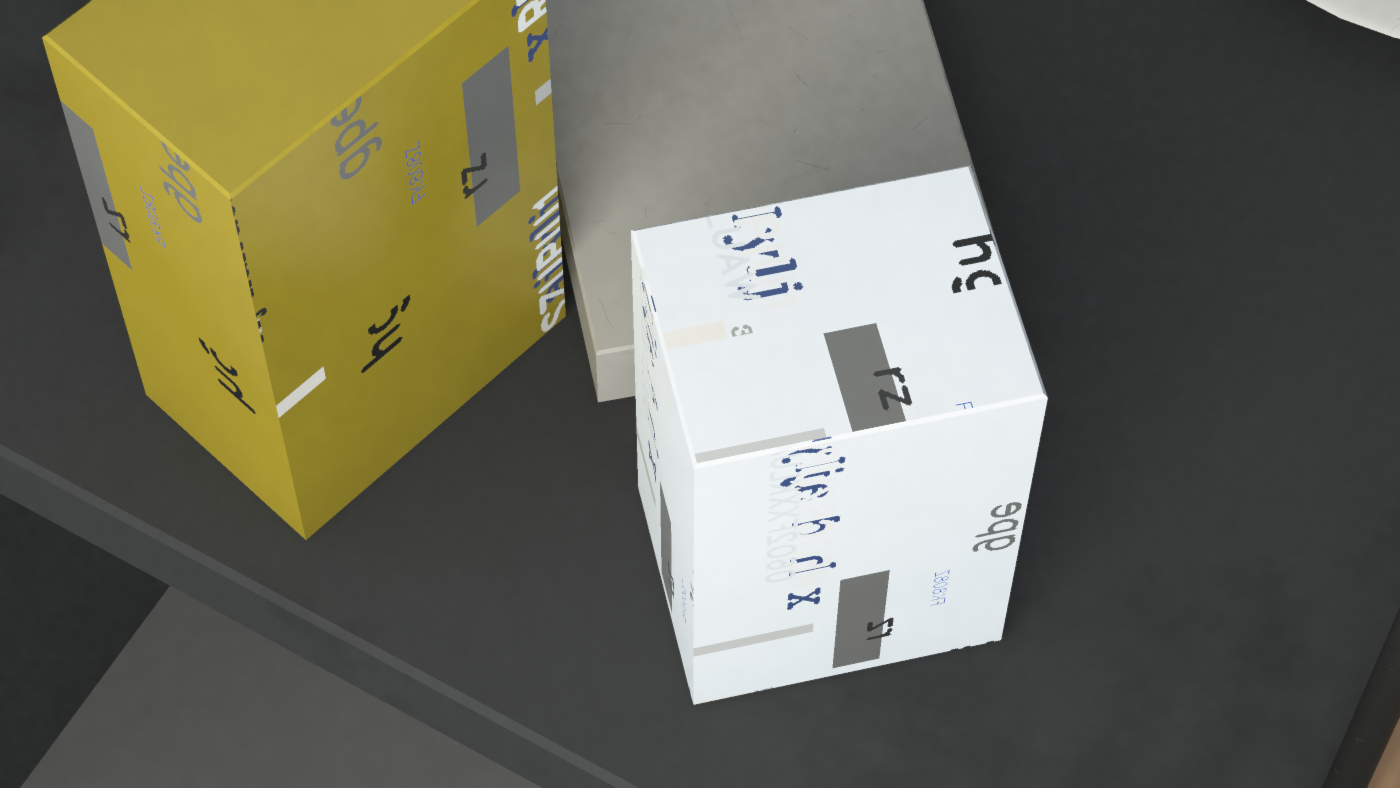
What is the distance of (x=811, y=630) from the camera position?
76.1 centimetres

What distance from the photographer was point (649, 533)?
80.7cm

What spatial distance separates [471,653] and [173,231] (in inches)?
5.50

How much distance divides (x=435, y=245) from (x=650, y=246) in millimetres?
72

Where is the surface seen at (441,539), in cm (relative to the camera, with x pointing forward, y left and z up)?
(80.6, 6.5, -3.7)

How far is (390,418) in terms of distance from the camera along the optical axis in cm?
79.7

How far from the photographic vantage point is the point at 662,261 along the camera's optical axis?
0.704m

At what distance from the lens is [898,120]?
2.758 feet

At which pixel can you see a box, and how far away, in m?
(832, 430), 0.683 m

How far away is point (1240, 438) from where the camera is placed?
0.821 m

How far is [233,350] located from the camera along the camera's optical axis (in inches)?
29.21

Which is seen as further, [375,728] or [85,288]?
[375,728]

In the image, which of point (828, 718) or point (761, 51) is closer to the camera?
point (828, 718)

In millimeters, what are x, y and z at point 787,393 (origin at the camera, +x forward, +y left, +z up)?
(687, -19, 0)

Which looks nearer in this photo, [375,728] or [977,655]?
[977,655]

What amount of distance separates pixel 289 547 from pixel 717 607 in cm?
12.7

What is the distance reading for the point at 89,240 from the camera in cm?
85.1

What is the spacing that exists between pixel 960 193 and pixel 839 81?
14.0 cm
